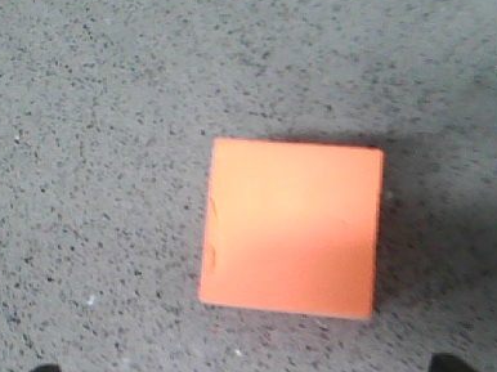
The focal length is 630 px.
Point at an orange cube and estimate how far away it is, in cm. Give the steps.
Pixel: (291, 227)
Opposite edges: (206, 220), (377, 234)
Size in pixels = √((377 − 206)² + (234 − 220)²) = 172 px
True size ≈ 6.1 cm
Depth = focal length × true size ÷ size in pixels = 630 × 6.1 ÷ 172 = 22.3 cm
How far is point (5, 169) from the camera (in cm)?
30.5
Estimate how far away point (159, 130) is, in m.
0.30
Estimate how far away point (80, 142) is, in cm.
30.3
